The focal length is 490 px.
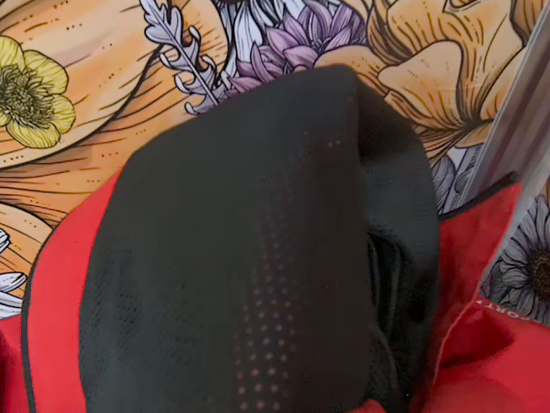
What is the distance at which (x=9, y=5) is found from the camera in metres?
0.26

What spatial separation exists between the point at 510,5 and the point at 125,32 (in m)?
0.24

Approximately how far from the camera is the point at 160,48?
0.30 meters

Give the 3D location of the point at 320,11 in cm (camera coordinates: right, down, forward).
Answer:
(2.4, -10.0, 31.2)

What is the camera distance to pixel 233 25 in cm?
30.1

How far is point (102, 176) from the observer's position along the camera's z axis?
342 millimetres

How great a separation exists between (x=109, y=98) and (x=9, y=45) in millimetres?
58

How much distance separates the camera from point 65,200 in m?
0.35

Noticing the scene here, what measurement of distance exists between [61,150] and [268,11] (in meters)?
0.15

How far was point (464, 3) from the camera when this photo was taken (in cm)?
33.9

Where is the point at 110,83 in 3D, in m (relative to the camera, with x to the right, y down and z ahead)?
(-0.098, -0.064, 0.300)

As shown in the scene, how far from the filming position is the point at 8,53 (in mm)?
272

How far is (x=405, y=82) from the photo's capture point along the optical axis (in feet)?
1.20

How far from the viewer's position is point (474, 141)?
1.411ft

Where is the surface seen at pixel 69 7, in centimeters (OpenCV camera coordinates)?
(-10.6, -9.2, 26.7)
